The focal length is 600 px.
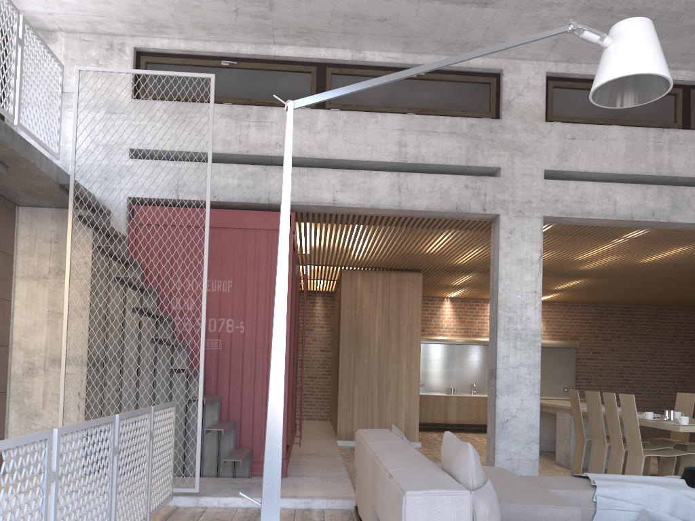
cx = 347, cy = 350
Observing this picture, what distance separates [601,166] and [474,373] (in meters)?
7.89

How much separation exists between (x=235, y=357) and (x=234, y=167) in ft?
7.19

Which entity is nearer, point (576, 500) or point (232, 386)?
point (576, 500)

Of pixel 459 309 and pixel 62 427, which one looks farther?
pixel 459 309

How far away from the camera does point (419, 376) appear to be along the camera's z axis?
10.8m

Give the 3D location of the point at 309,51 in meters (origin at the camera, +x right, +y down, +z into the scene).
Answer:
(-0.44, -3.50, 6.96)

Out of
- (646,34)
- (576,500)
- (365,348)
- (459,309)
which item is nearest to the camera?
(646,34)

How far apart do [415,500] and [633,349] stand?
14273 millimetres

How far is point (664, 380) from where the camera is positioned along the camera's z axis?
15241 millimetres

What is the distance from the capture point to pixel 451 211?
275 inches

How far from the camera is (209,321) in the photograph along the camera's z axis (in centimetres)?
690

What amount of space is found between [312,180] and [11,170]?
306 cm

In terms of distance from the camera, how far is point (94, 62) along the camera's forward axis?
22.3 ft

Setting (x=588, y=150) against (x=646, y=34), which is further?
(x=588, y=150)

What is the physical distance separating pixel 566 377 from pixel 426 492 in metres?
12.8

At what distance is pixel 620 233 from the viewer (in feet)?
25.6

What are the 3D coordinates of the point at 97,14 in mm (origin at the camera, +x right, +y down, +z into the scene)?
(-2709, -3637, 6448)

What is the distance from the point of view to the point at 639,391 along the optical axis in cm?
1519

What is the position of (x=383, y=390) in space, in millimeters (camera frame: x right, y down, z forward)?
(646, 731, 10792)

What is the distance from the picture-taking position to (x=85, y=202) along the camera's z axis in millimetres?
6411

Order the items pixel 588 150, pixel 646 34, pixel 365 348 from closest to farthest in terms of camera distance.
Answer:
1. pixel 646 34
2. pixel 588 150
3. pixel 365 348

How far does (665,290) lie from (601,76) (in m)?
10.5

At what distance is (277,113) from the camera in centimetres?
691
